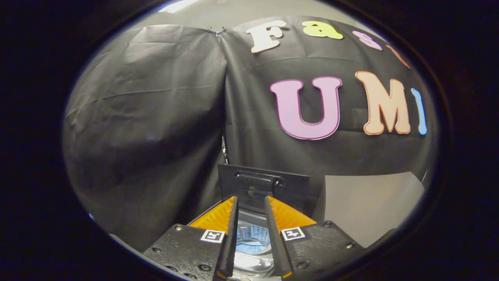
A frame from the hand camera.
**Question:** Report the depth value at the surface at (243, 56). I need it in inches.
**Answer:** 21.3 in

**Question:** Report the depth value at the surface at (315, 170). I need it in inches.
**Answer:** 20.0 in

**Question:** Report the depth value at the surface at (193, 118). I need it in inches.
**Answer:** 19.9 in

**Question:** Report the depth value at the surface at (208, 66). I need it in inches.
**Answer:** 20.9 in

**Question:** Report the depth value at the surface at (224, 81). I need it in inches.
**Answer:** 22.8 in

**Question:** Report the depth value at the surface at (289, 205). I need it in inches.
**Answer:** 14.4 in

